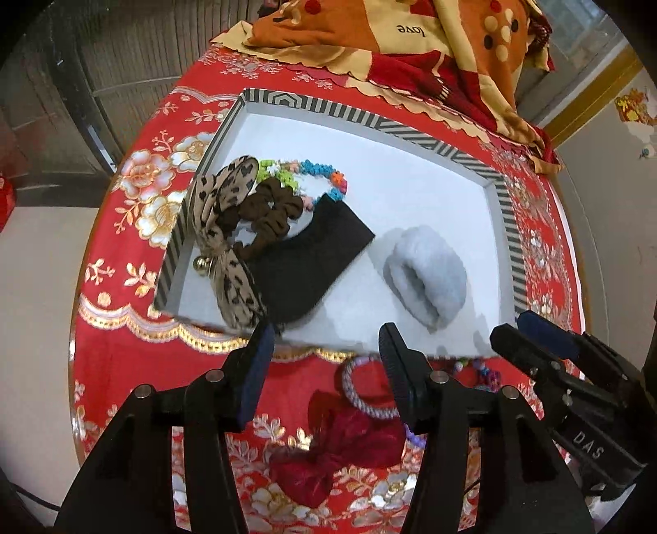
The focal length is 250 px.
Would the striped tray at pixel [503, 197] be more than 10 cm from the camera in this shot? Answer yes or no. yes
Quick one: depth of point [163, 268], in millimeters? Estimated at 140 mm.
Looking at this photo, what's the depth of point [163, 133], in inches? Roughly 7.7 in from the viewpoint.
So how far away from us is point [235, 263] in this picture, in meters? About 0.168 m.
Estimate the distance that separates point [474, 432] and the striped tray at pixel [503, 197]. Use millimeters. Estimated: 277 mm.
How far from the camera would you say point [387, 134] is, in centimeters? It's about 24.5 cm away.
